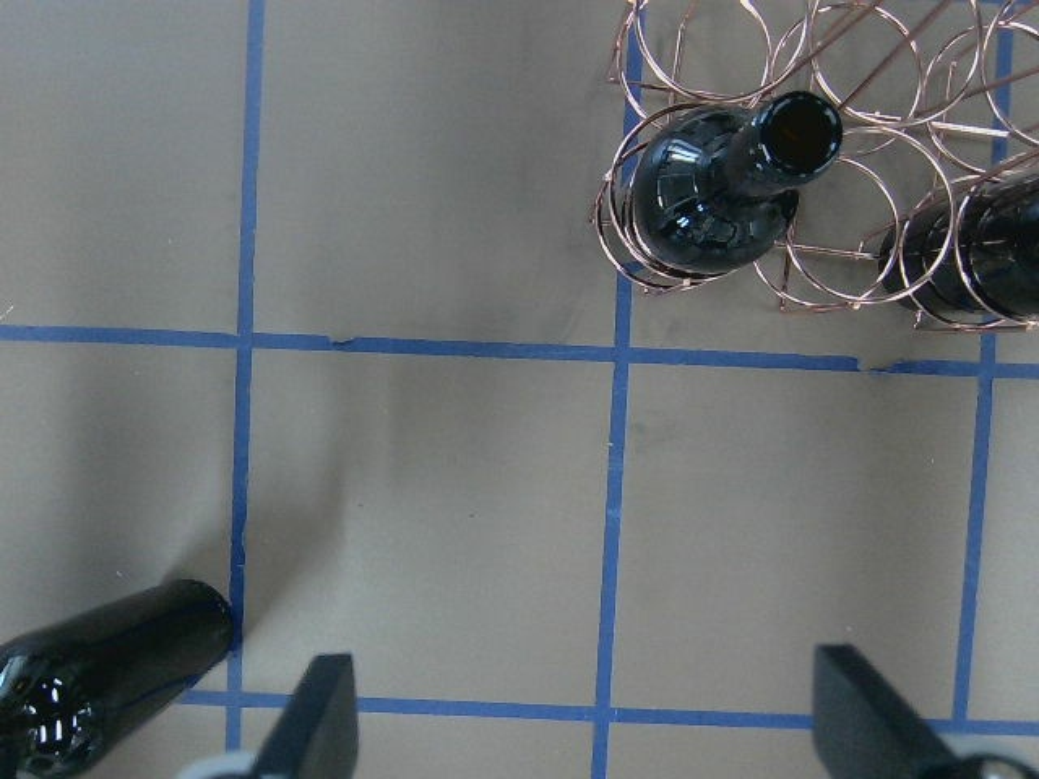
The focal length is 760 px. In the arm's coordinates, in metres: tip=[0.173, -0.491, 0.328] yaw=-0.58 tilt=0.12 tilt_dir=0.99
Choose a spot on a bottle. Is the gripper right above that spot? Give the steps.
Bottle: at (716, 179)
Where the gripper would land: (544, 483)
Gap right in the image: about 0.066 m
Gap up in the image: about 0.139 m
Image right, in the arm's axes = (cos(yaw), sin(yaw)) = (cos(-0.58), sin(-0.58)) = (0.836, -0.548)
Image up, in the arm's axes = (-sin(yaw), cos(yaw)) = (0.548, 0.836)
Move = gap right * image right + gap up * image up = 0.066 * (0.836, -0.548) + 0.139 * (0.548, 0.836) = (0.131, 0.080) m
Target = tip + move = (0.173, -0.491) + (0.131, 0.080) = (0.304, -0.411) m
Distance to move = sqrt(0.131^2 + 0.080^2) = 0.153 m
Lined up (within 0.02 m)? 0.153 >= 0.02, so no
